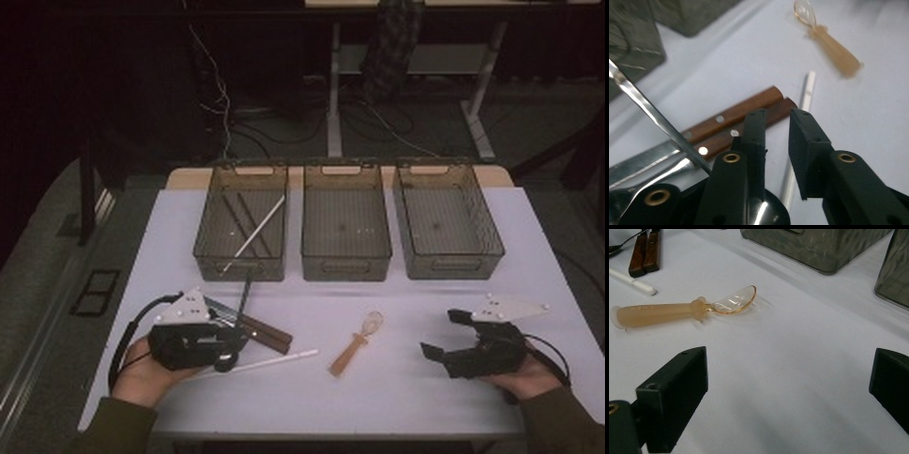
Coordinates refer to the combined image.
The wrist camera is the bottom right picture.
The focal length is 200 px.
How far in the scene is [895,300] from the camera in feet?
0.541

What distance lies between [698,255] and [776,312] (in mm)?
148

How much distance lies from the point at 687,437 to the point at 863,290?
0.183 meters

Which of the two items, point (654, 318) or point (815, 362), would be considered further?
point (654, 318)

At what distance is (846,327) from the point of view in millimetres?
159

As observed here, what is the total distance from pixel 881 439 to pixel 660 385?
11.5 cm

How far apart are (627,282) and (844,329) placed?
0.808 ft

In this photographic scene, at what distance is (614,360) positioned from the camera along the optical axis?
0.173 meters

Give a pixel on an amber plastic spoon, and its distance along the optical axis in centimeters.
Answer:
(678,310), 18.5 centimeters

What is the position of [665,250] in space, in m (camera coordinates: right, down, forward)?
(-0.127, -0.123, 0.281)

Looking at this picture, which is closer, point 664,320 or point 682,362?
point 682,362

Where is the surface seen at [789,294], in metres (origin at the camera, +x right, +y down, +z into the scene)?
(0.029, -0.044, 0.191)

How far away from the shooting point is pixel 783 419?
0.124m

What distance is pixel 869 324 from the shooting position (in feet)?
0.513

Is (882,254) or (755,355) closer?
(755,355)

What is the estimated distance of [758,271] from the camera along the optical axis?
0.726ft

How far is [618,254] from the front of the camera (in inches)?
11.52

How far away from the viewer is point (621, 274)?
252 millimetres
